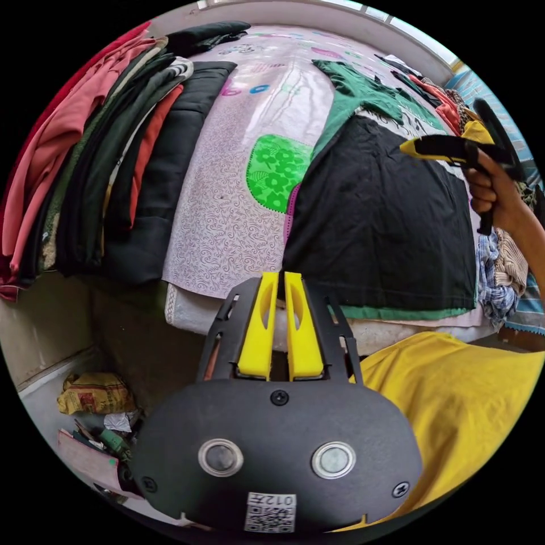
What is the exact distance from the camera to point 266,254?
0.198 metres

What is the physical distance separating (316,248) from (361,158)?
0.186 metres

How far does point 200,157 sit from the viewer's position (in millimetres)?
193

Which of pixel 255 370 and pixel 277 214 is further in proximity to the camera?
pixel 277 214

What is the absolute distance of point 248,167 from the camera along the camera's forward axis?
7.06 inches

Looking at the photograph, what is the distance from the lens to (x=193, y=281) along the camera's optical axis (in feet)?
0.590

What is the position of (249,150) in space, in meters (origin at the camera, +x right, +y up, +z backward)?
(-0.036, 0.175, -0.177)

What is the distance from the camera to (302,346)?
0.071 metres

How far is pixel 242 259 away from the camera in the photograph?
0.188m

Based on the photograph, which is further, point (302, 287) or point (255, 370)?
point (302, 287)

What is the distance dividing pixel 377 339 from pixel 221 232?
280mm

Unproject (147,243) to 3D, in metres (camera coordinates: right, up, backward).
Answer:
(-0.172, 0.045, -0.170)

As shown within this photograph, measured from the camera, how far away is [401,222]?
20.5 cm

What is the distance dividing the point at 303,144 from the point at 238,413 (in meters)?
0.305

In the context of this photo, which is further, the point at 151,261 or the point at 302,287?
the point at 151,261

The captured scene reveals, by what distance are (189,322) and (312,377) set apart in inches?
7.98

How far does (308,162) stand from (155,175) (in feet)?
0.766

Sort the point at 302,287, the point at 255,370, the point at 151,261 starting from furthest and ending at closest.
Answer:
the point at 151,261
the point at 302,287
the point at 255,370

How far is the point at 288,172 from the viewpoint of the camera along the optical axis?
0.640ft

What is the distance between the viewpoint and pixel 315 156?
0.611 feet

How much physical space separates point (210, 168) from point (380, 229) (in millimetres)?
265

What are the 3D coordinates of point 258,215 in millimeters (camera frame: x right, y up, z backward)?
(-22, 78, -190)

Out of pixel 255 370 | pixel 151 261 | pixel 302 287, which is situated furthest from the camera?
pixel 151 261
